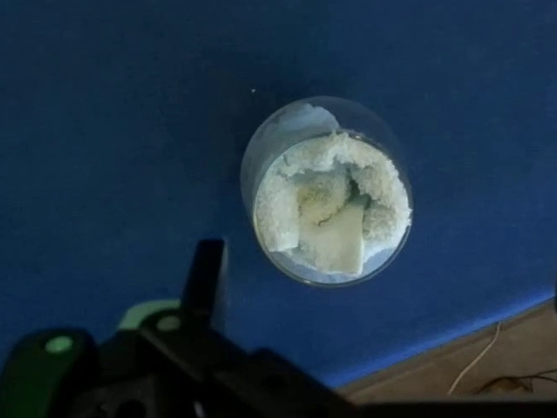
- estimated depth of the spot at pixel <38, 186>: 37.8cm
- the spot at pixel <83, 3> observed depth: 34.5cm
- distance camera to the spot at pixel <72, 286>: 39.9cm
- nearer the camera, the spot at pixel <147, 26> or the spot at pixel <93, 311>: The spot at pixel <147, 26>
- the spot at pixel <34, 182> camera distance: 37.7cm
